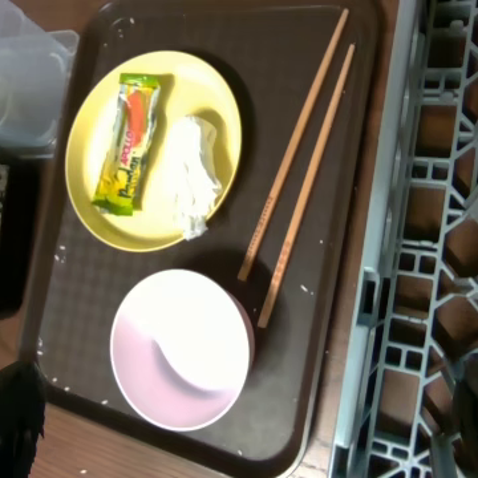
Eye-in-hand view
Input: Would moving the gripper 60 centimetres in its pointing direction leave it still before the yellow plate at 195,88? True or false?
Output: False.
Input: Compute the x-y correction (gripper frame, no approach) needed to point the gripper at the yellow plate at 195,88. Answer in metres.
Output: Left by 0.045 metres; up by 0.032 metres.
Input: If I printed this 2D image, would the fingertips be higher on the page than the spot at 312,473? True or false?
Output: True.
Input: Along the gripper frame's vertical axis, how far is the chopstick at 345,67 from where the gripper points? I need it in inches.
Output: Up by 2.1 inches.
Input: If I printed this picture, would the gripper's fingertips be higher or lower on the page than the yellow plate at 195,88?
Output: Lower.
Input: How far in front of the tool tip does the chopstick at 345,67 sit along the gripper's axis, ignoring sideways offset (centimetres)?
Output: 29.8 centimetres.
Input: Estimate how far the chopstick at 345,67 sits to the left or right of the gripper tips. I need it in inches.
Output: Right by 3.2 inches.
